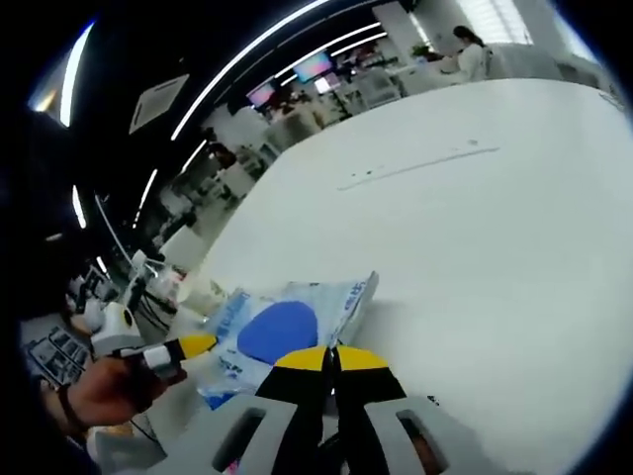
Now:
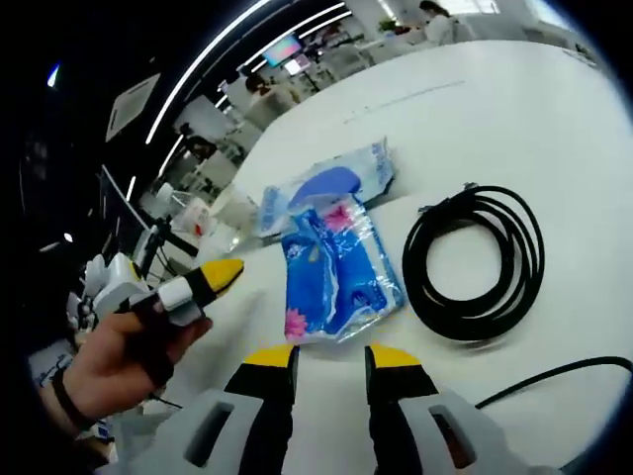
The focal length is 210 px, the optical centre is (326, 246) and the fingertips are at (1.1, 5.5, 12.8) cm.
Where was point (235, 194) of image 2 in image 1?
[199, 283]
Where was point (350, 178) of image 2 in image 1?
[309, 328]
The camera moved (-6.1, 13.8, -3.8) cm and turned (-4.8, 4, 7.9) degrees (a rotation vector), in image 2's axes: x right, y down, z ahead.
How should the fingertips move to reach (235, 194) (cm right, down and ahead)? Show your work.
In image 1: (199, 283)
Lens distortion: too large to triangulate
Depth ≈ 28.2 cm
Right of the camera ≈ -13.4 cm
Down from the camera ≈ -7.7 cm
Offset = (right, down, depth) − fingertips = (-13.4, -7.7, 28.2) − (1.1, 5.5, 12.8) = (-14.5, -13.2, 15.4) cm
Is that point where the fingertips would close? no
